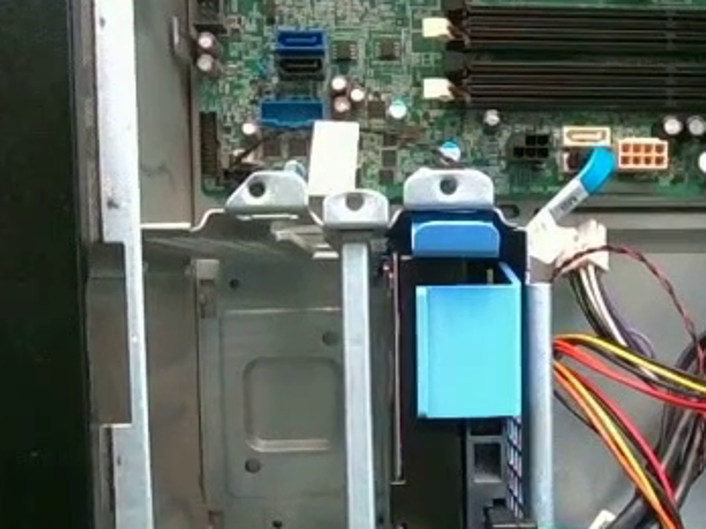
Estimate the camera's range to the surface at x=500, y=205.
(A) 11.8 in (B) 48.8 in (C) 24.0 in (D) 5.8 in
(A)
Who is nearer to the camera, the disk at x=469, y=349 or the surface at x=216, y=63?
(A) the surface at x=216, y=63 (B) the disk at x=469, y=349
(B)
Need depth of the surface at x=522, y=398 from the camera.
(A) 13.0 in (B) 26.7 in (C) 6.3 in
(C)
